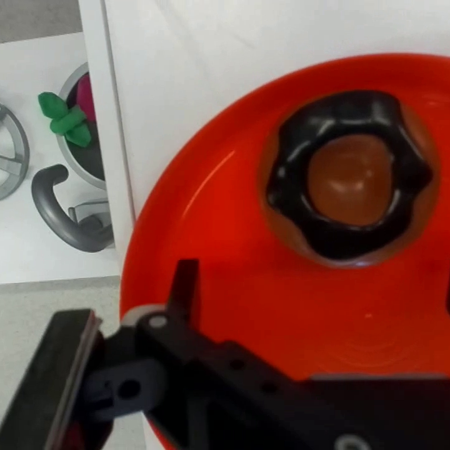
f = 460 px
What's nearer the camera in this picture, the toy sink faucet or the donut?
the donut
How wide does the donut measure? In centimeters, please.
5.8 centimetres
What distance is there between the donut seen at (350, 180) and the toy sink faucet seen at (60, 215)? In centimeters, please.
34.8 centimetres
